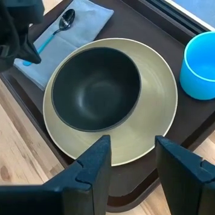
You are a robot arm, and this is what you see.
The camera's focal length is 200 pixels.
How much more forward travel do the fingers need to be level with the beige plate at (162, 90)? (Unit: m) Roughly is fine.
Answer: 0.26 m
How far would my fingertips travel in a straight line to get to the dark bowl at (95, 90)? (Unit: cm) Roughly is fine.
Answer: 28 cm
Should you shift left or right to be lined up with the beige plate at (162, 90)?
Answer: right
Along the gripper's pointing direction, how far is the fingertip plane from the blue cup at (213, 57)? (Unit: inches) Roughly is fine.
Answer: 10 in
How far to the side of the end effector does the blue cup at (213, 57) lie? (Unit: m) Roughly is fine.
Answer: right 0.15 m
